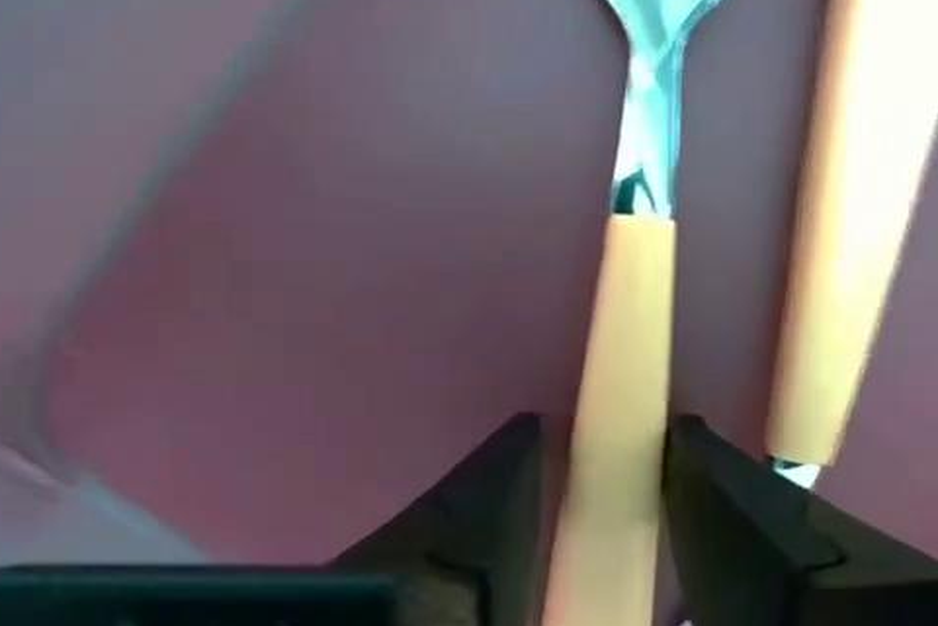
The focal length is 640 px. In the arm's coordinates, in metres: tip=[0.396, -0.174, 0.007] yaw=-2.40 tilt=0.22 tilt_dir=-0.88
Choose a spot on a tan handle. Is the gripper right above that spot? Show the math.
Tan handle: at (616, 400)
Going straight down, the gripper lands at: (603, 440)
Gap right in the picture ≈ 0.002 m
Gap up in the picture ≈ 0.009 m
Picture right, in the arm's axes = (cos(yaw), sin(yaw)) = (cos(-2.40), sin(-2.40)) = (-0.737, -0.675)
Picture up, in the arm's axes = (-sin(yaw), cos(yaw)) = (0.675, -0.737)
Move = gap right * picture right + gap up * picture up = 0.002 * (-0.737, -0.675) + 0.009 * (0.675, -0.737) = (0.005, -0.008) m
New position = tip + move = (0.396, -0.174) + (0.005, -0.008) = (0.401, -0.182) m
Distance to move = sqrt(0.005^2 + (-0.008)^2) = 0.009 m
Lined up (within 0.02 m)? 0.009 < 0.02, so yes
